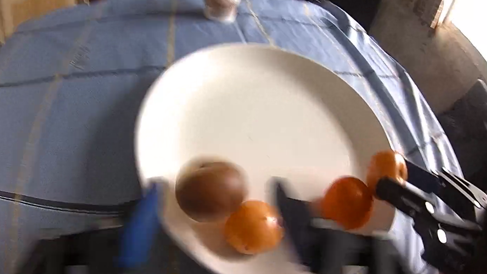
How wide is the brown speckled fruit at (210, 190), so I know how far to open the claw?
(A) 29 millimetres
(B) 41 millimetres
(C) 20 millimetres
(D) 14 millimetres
B
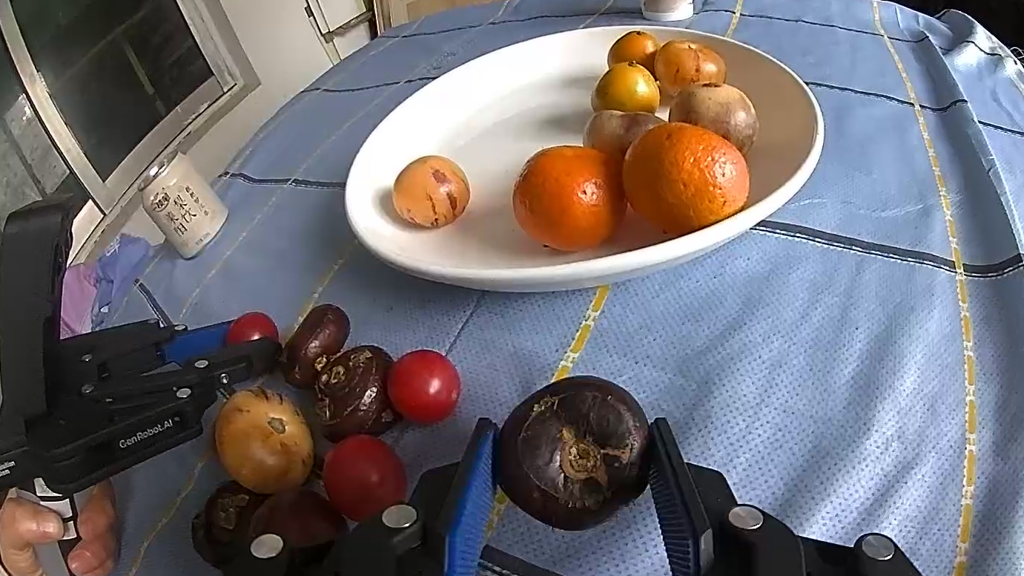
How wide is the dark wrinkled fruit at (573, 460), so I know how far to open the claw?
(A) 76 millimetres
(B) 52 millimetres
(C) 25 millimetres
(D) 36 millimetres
D
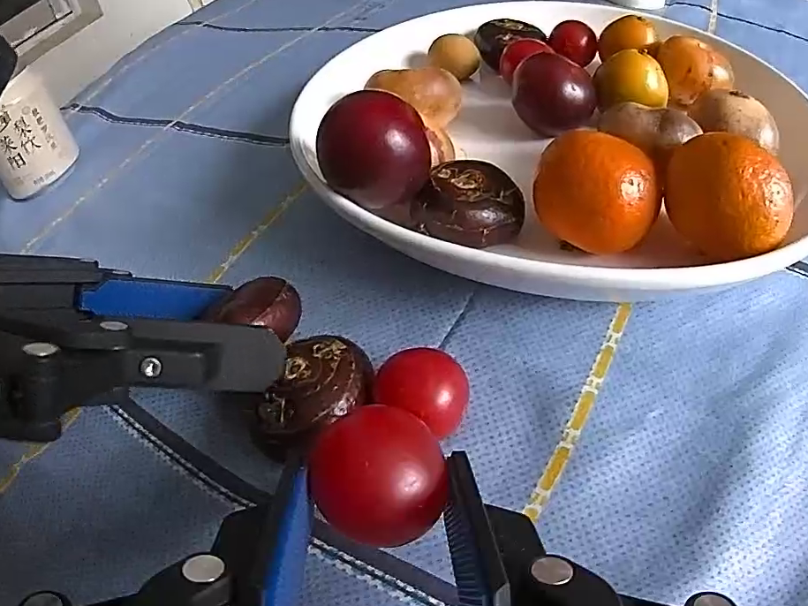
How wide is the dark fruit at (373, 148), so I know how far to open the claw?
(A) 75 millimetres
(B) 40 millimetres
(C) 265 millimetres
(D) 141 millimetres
B
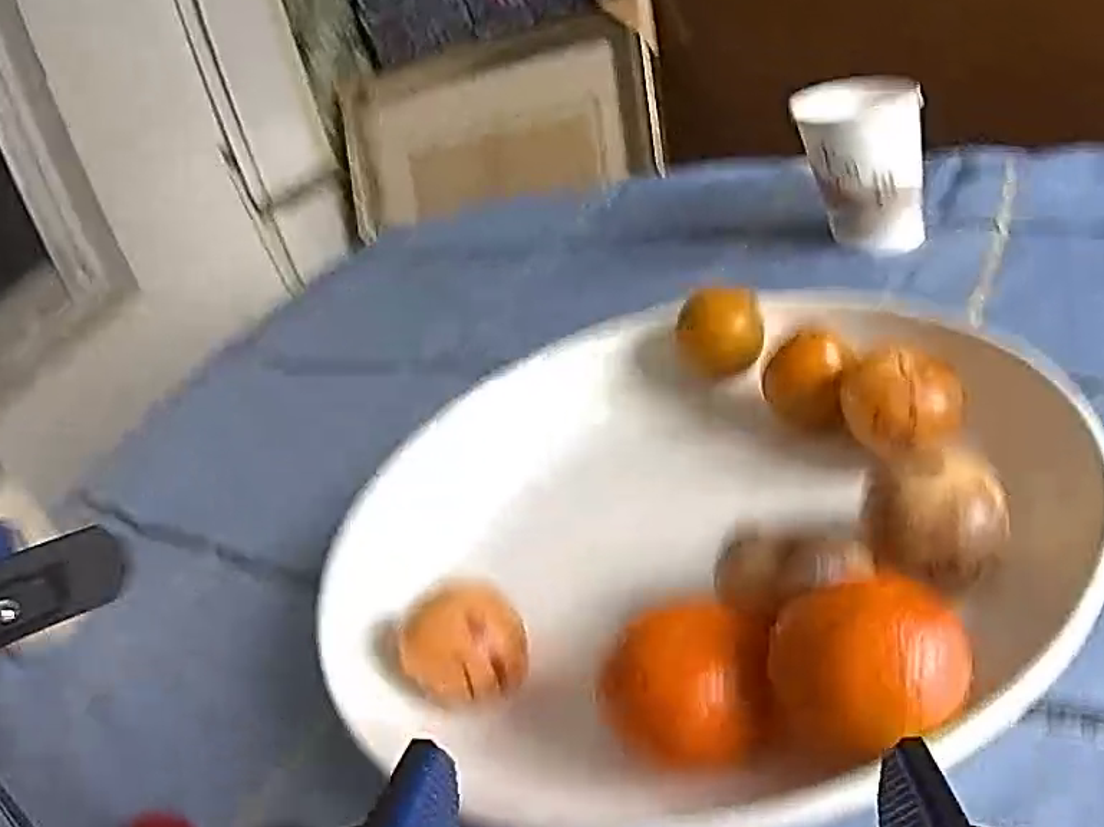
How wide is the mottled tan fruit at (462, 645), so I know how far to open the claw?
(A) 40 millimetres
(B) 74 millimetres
A
